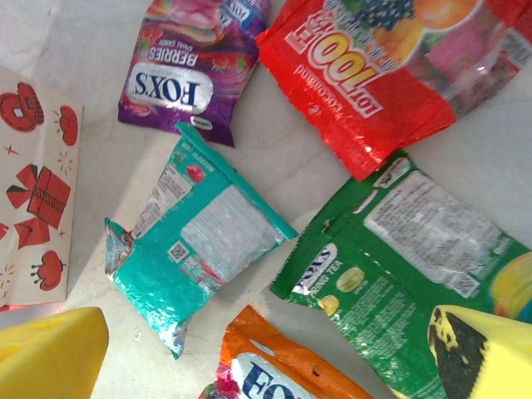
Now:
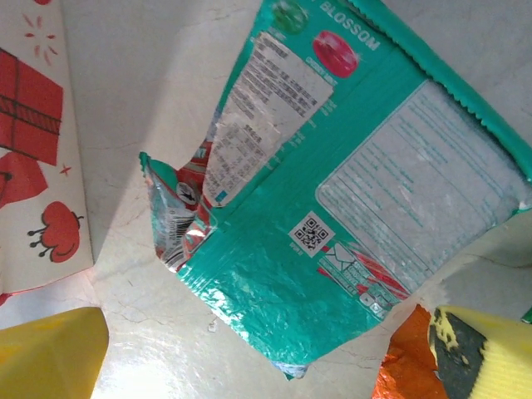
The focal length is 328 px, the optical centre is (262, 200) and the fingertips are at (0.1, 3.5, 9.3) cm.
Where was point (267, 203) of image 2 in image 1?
[158, 237]
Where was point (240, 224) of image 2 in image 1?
[145, 246]
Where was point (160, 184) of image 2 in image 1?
[113, 234]
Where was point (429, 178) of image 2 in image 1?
[230, 224]
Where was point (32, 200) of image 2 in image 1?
[39, 246]
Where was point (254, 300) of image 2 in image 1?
[149, 288]
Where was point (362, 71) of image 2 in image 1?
[205, 180]
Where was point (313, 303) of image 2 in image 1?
[177, 287]
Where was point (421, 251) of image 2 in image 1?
[226, 258]
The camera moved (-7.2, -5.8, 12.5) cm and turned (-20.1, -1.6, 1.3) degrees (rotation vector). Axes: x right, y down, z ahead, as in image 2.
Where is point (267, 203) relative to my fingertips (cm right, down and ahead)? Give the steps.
Same point in image 1: (158, 237)
Lens distortion: small
Corrected for the turn = (158, 237) rotated by (20.1, 1.6, -1.3) degrees = (166, 123)
Parallax in x = 166 − 267 = -101 px
Pixels from centre = 166 − 262 = -96 px
Depth = (focal length × move right − pixels from centre × move ahead) / parallax = (328 × (-7.2) − (-96) × 12.5) / (-101) = (-2361.6 − (-1200)) / (-101) = -1161.6 / (-101) = 11.5 cm
Right of the camera = (x − centre x) × depth / focal length = (267 − 262) × 11.5 / 328 = 0.2 cm
Down from the camera = (y − centre y) × depth / focal length = (203 − 200) × 11.5 / 328 = 0.1 cm
From the fingertips = (right, down, depth) − fingertips = (0.2, 0.1, 11.5) − (0.1, 3.5, 9.3) = (0.1, -3.4, 2.2) cm
Would the fingertips close on that exact spot? no
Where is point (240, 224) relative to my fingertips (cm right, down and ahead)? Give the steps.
Same point in image 1: (145, 246)
Lens distortion: small
Corrected for the turn = (145, 246) rotated by (20.1, 1.6, -1.3) degrees = (154, 132)
Parallax in y = 132 − 224 = -92 px
Pixels from centre = 132 − 200 = -68 px
Depth = (focal length × move down − pixels from centre × move ahead) / parallax = (328 × (-5.8) − (-68) × 12.5) / (-92) = (-1902.4 − (-850)) / (-92) = -1052.4 / (-92) = 11.4 cm
Right of the camera = (x − centre x) × depth / focal length = (240 − 262) × 11.4 / 328 = -0.8 cm
Down from the camera = (y − centre y) × depth / focal length = (224 − 200) × 11.4 / 328 = 0.8 cm
From the fingertips = (right, down, depth) − fingertips = (-0.8, 0.8, 11.4) − (0.1, 3.5, 9.3) = (-0.9, -2.7, 2.1) cm
Would the fingertips close on that exact spot? no
